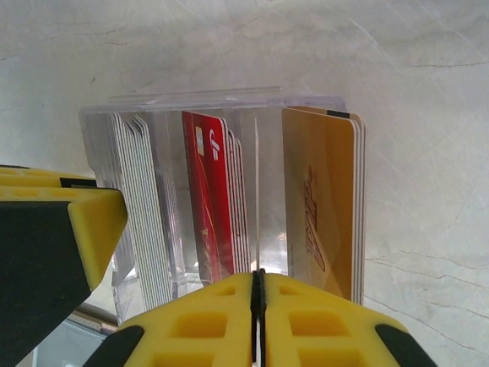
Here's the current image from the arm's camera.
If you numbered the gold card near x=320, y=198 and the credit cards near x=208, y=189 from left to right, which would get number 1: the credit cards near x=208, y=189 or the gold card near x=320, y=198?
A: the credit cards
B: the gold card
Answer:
A
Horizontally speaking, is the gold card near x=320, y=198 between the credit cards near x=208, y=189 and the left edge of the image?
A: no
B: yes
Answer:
A
